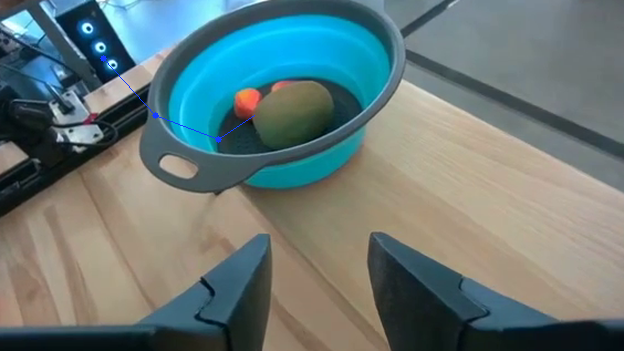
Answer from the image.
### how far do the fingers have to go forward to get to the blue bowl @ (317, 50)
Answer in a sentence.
It's 27.8 centimetres.

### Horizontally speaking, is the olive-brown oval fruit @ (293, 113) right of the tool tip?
no

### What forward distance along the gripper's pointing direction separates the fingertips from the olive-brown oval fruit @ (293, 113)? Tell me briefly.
Estimated 19.7 centimetres.

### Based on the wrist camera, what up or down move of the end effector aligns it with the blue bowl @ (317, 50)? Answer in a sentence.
Shift 6.2 centimetres up to line up.

